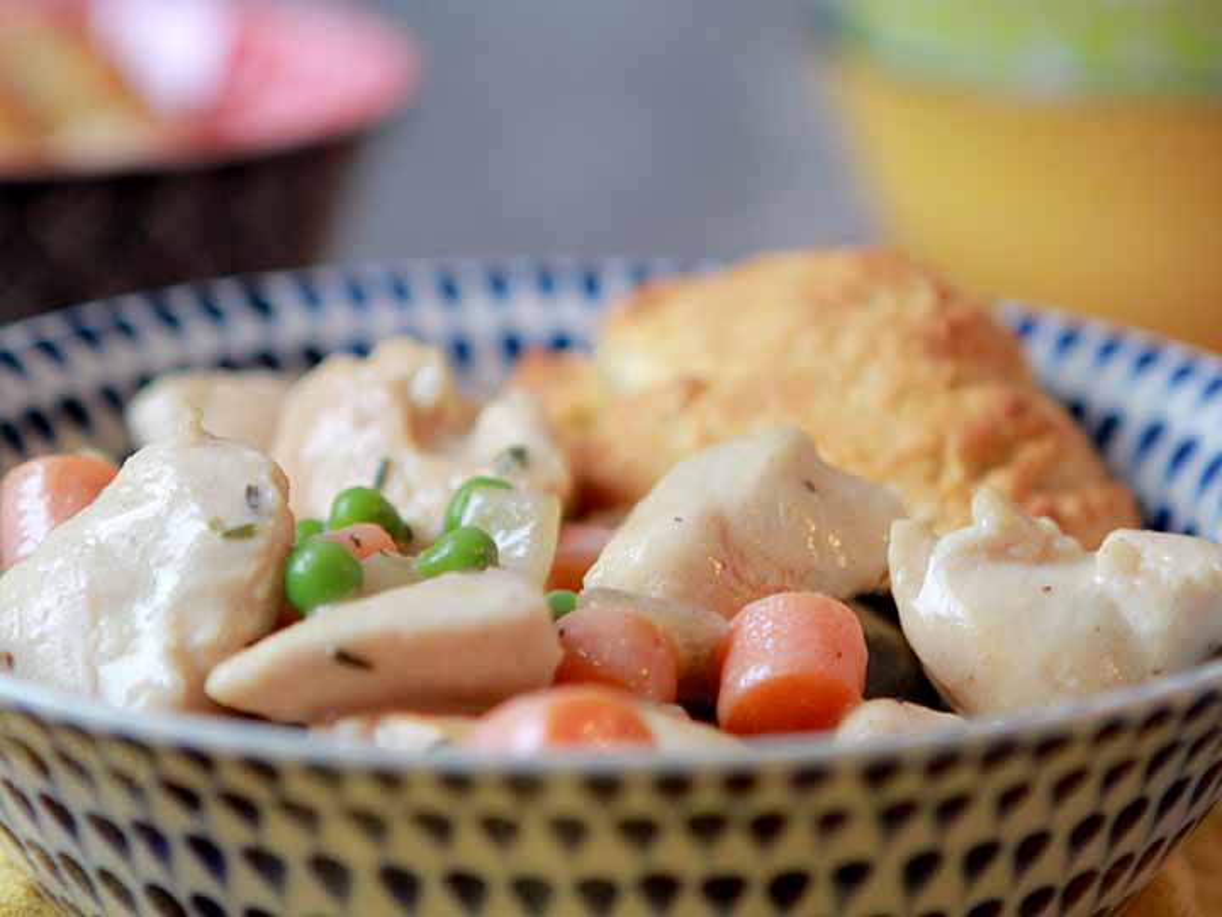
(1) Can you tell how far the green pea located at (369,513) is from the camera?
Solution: Roughly 0.313 meters.
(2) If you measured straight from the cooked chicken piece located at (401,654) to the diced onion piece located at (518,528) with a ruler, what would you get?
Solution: Roughly 0.045 meters.
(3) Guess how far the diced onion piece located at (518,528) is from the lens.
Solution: Roughly 0.303 meters.
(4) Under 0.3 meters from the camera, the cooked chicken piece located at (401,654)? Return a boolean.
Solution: True
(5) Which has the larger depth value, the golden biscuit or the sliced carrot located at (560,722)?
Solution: The golden biscuit.
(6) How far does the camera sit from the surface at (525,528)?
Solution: Roughly 0.303 meters.
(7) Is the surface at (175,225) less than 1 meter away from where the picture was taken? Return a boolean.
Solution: True
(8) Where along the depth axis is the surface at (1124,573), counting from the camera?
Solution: Roughly 0.292 meters.
